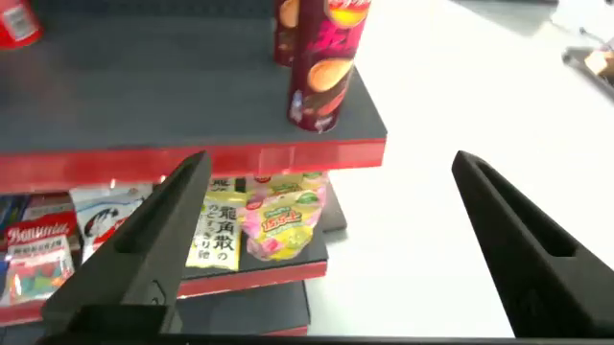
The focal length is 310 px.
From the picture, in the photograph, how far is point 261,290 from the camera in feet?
3.54

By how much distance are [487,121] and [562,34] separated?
1.98 metres

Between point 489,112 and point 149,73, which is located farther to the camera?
point 489,112

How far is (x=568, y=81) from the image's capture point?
271.4cm

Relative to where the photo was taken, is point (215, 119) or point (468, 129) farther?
point (468, 129)

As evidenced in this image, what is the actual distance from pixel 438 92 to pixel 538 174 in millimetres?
863

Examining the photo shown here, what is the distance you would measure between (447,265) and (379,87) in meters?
1.28

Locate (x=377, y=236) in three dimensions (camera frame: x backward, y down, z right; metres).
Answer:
(-1.552, 0.310, 0.365)

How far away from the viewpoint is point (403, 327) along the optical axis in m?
1.32

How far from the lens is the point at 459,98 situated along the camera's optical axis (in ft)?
7.60

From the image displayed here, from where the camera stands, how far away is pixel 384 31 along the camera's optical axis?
2646mm

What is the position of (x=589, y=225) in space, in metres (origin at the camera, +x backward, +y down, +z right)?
(-1.863, 0.312, 1.722)

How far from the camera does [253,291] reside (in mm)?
1071

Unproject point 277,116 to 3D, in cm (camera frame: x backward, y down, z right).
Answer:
(-38.8, -7.1, -3.2)

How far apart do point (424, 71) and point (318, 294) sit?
1.92 meters

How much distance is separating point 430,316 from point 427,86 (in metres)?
1.64

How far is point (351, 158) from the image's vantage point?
39.8 centimetres

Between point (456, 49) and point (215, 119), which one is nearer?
point (215, 119)

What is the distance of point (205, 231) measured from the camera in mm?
711

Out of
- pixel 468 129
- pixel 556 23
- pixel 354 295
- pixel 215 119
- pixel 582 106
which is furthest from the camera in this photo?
pixel 556 23

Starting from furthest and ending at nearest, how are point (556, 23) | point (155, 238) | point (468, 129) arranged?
point (556, 23) > point (468, 129) > point (155, 238)

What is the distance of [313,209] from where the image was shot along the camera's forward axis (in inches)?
25.15

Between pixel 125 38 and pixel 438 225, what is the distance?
1.62m
